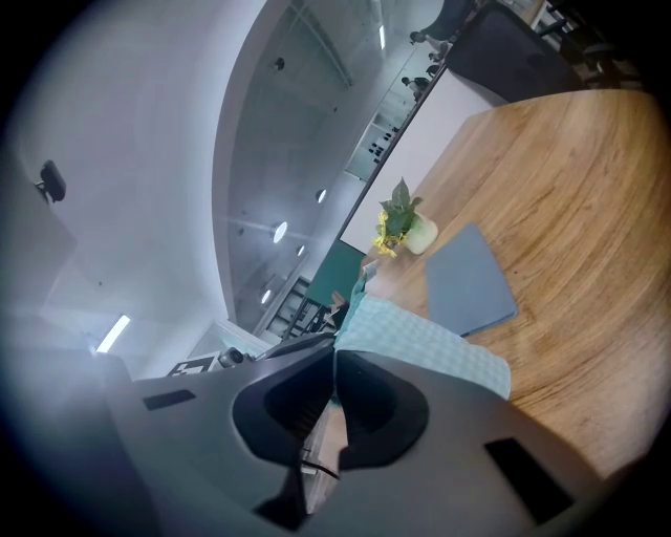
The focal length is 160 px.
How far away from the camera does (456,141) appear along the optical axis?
0.471 metres

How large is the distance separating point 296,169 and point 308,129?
1156 millimetres

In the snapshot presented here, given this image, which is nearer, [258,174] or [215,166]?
[215,166]

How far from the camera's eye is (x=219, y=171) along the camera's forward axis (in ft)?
3.461

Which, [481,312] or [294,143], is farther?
[294,143]

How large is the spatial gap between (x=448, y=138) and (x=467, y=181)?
17.27 inches

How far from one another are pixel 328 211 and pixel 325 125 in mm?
2741

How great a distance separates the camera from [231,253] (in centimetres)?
317.8

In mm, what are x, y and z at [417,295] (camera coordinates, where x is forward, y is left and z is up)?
(357, -195, -65)

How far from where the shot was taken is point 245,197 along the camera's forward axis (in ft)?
9.717

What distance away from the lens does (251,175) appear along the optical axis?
9.193 feet

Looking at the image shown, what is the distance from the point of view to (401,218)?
1.156ft

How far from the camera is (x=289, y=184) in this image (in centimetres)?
390.4

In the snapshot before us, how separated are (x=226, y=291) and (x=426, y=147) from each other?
9.369 feet

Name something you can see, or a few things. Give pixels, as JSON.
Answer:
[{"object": "checked teal fabric", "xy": [419, 341]}]

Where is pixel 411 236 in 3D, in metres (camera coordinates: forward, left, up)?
(0.399, -0.200, 0.086)

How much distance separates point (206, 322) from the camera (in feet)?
7.695

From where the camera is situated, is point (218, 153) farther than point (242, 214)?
No
